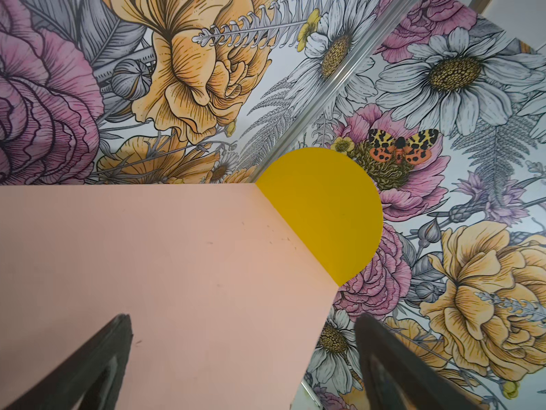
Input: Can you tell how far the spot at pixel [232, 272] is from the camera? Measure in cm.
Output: 21
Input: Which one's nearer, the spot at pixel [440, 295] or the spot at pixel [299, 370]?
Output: spot at pixel [299, 370]
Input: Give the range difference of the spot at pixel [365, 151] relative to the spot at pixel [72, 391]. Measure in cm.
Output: 63
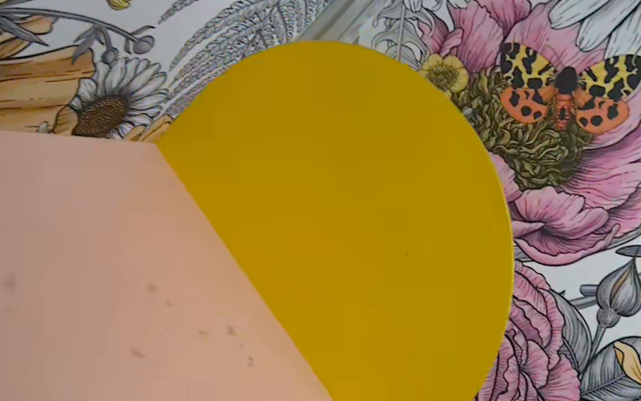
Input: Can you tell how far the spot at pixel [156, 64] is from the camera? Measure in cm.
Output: 49
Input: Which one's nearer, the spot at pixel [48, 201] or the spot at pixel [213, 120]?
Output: spot at pixel [48, 201]
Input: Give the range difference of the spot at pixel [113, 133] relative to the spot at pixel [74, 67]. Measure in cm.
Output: 11
